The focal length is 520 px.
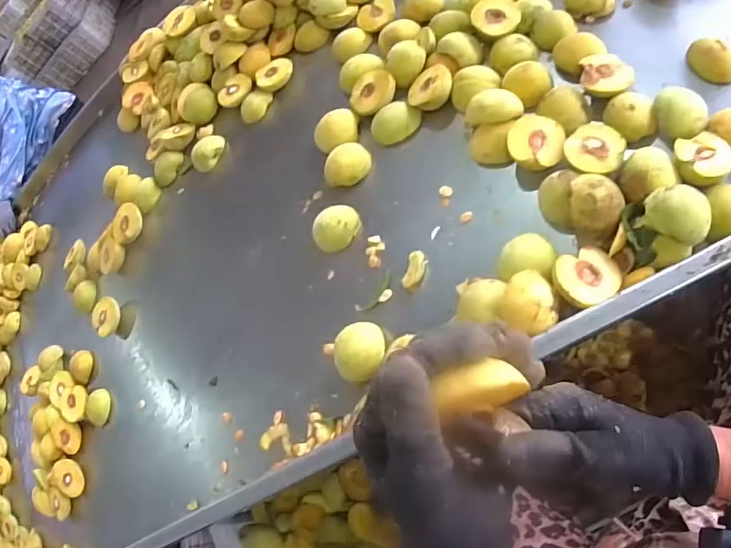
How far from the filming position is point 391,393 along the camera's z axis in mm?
245

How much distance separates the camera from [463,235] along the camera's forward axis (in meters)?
0.544

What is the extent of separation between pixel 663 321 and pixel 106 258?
927 millimetres

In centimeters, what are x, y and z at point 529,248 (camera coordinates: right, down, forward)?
(15.6, -2.6, 48.1)

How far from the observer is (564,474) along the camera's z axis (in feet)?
0.788

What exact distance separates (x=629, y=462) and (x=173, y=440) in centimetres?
62.8

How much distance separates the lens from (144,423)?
720mm

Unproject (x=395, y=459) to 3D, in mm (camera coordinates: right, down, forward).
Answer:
(13, 94, 252)

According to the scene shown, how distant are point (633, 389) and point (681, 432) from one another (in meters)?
0.437

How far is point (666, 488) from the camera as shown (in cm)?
23.4

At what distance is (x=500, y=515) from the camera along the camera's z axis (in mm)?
260

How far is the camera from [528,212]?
51.7 centimetres

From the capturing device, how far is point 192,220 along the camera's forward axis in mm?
804

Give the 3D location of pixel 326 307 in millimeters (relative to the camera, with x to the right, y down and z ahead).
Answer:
(-46, 38, 608)

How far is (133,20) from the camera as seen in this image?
7.333 feet
